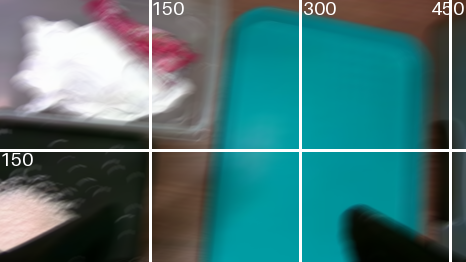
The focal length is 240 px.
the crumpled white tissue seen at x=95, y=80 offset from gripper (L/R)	Left: 16cm.
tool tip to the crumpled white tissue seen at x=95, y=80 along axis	21cm.
